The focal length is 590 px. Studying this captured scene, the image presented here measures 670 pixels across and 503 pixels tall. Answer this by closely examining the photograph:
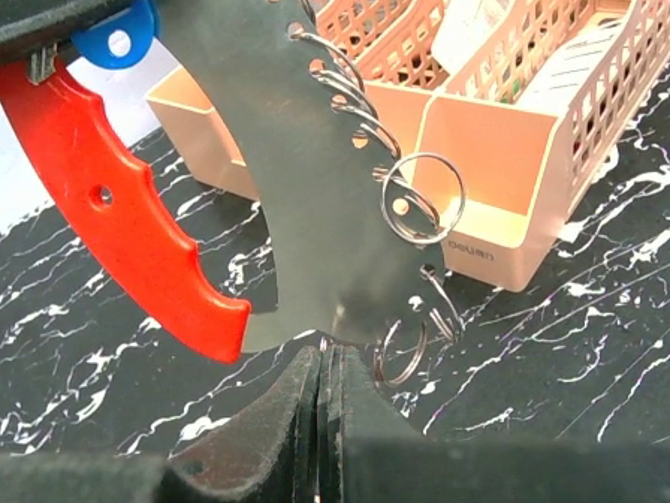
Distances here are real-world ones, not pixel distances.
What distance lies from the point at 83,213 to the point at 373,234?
0.081 m

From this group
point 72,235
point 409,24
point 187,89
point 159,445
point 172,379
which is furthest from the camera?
point 72,235

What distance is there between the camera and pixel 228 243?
47.4 cm

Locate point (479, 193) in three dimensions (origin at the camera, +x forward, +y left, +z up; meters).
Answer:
(0.412, -0.101, 0.040)

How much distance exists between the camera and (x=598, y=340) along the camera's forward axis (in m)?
0.323

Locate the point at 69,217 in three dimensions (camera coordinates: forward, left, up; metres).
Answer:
(0.167, 0.074, 0.009)

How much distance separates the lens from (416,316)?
158 millimetres

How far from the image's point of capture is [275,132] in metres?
0.151

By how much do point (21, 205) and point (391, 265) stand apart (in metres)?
0.560

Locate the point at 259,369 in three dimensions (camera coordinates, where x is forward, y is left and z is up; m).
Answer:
(0.380, 0.049, -0.076)

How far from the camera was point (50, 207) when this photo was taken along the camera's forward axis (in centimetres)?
59.2

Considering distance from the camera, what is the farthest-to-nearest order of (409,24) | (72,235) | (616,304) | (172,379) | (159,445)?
1. (72,235)
2. (409,24)
3. (172,379)
4. (159,445)
5. (616,304)

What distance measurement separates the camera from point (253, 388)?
14.62 inches

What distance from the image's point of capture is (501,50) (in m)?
0.421

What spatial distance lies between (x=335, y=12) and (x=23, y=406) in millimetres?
396

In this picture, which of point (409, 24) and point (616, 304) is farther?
point (409, 24)

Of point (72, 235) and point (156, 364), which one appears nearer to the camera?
point (156, 364)

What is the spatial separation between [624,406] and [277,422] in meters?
0.264

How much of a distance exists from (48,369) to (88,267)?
0.102 meters

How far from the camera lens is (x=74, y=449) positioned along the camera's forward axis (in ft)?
1.243

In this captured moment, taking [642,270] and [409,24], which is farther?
[409,24]

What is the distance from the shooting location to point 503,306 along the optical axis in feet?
1.174

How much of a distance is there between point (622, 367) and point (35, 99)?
296 millimetres
